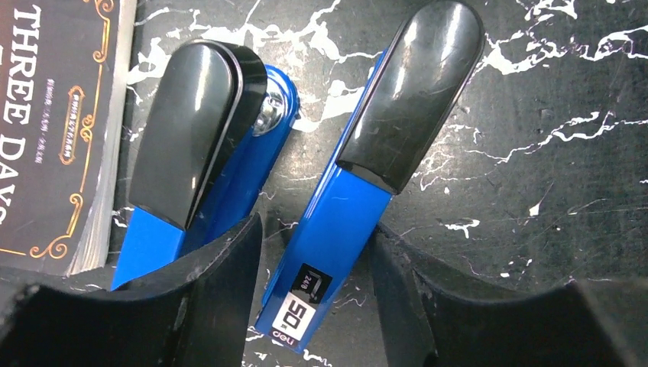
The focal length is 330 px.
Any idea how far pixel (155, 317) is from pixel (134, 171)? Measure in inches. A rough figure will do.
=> 3 inches
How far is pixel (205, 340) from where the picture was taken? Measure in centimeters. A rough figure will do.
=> 8 centimeters
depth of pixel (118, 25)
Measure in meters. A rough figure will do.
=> 0.16 meters
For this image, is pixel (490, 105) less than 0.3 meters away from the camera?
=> yes
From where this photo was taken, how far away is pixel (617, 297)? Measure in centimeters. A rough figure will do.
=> 3 centimeters
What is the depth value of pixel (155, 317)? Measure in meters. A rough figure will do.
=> 0.06 meters
